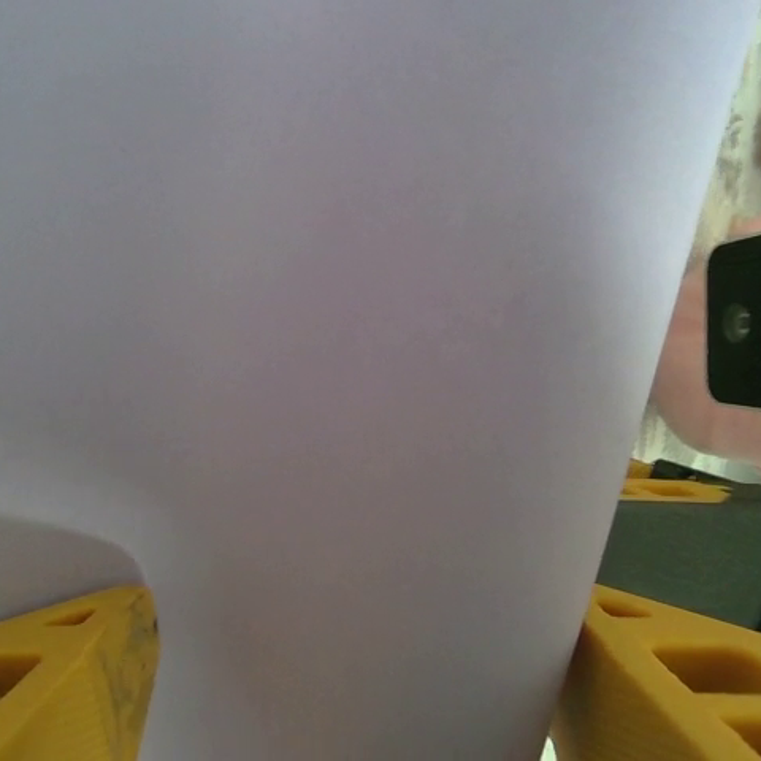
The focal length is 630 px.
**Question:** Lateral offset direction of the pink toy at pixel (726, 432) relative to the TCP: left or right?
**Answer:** Right

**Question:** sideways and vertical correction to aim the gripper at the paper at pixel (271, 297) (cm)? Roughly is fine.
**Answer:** Left: 1 centimeter and up: 5 centimeters

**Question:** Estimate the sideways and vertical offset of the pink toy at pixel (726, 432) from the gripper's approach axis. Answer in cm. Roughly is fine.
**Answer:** Right: 17 centimeters, down: 6 centimeters

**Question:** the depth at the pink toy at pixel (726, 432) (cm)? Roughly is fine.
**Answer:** 27 centimeters

